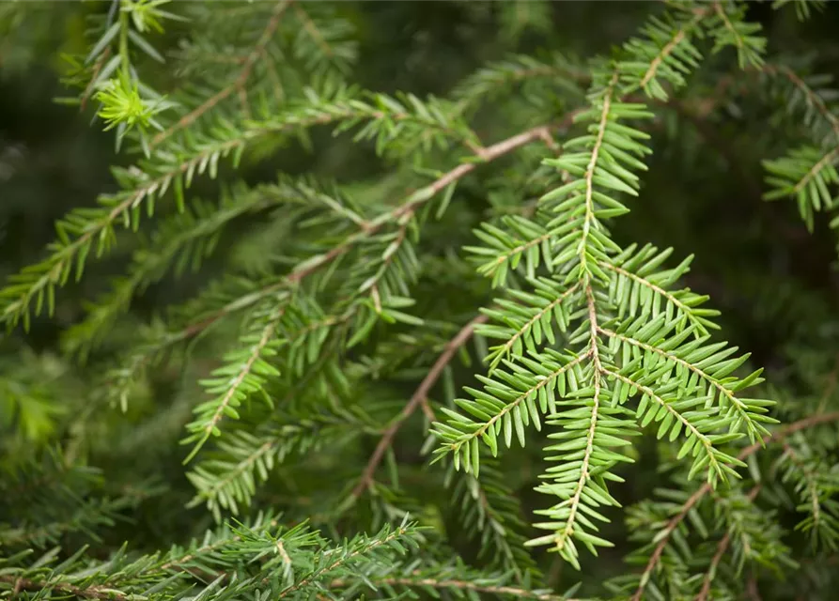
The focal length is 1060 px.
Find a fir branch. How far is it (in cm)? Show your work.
Pixel: (342, 246)
Endpoints: (120, 377), (545, 126)
Size in the image = sqrt((545 - 120)^2 + (377 - 126)^2) = 494 px
Physical size: about 21.0 cm
Distance = focal length * physical size / size in the image = 1060 * 21.0 / 494 = 45.1 cm
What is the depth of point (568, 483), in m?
0.35
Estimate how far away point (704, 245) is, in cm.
59.1
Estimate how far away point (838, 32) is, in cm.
55.4
